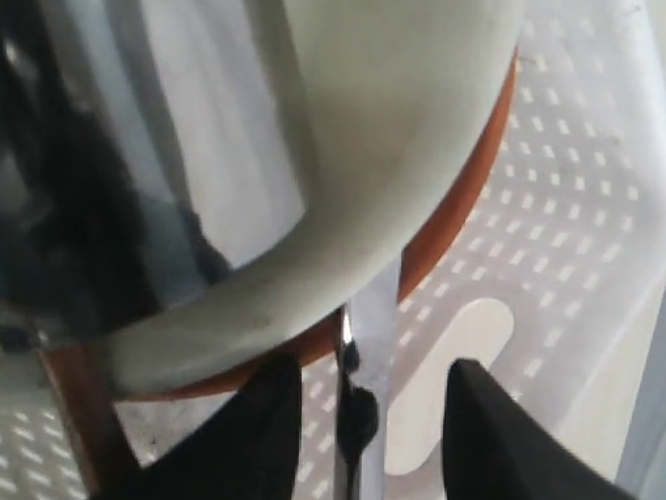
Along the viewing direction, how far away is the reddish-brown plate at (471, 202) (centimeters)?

16.2 cm

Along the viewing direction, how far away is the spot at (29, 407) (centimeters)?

9.9 cm

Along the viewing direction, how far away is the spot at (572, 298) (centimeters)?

16.9 cm

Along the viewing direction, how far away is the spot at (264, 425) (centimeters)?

8.8 cm

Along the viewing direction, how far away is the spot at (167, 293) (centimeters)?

7.9 cm

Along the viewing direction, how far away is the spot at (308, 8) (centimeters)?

12.5 cm

